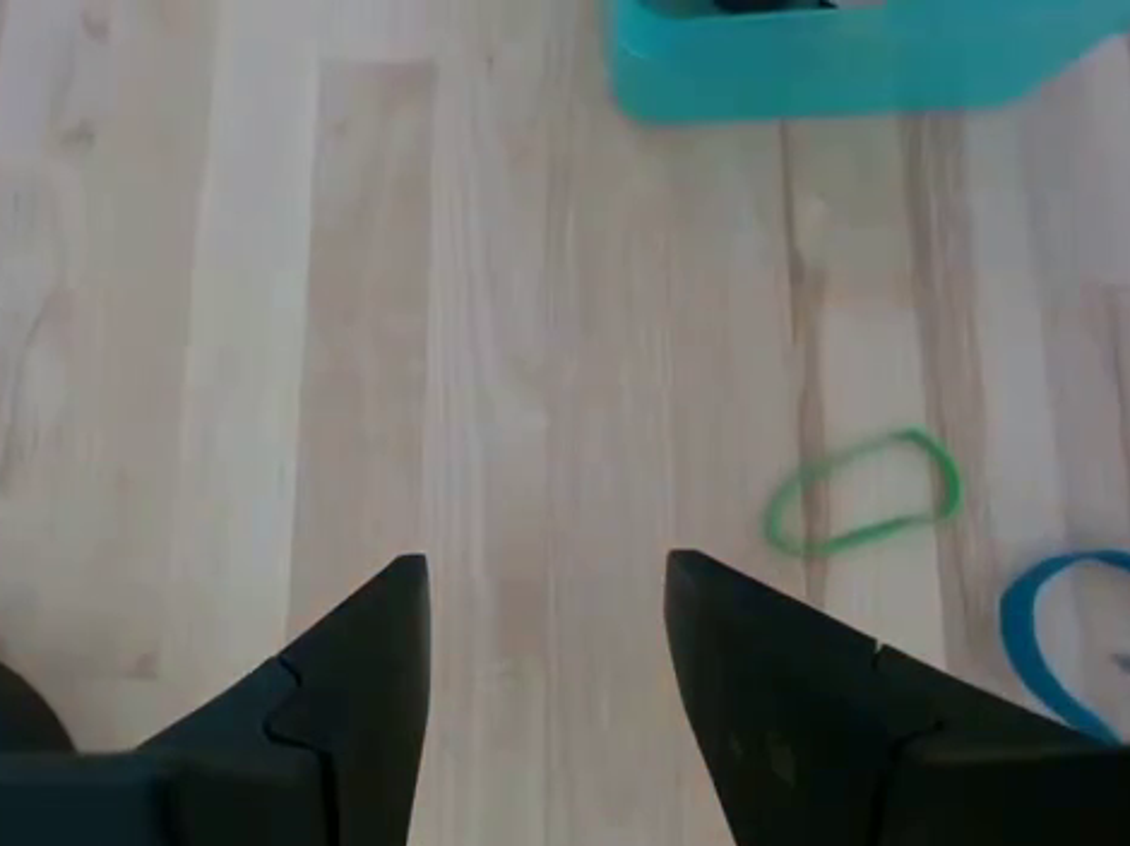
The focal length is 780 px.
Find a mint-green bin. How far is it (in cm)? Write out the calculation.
Position in the image: (905, 56)
Edges: (609, 61), (1071, 61)
Span in pixels = 1071 - 609 = 462 px
Physical span ~ 16.4 cm
Depth = focal length * physical span / span in pixels = 780 * 16.4 / 462 = 27.7 cm
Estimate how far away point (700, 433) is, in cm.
28.7
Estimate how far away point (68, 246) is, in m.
0.310
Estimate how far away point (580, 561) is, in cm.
28.0
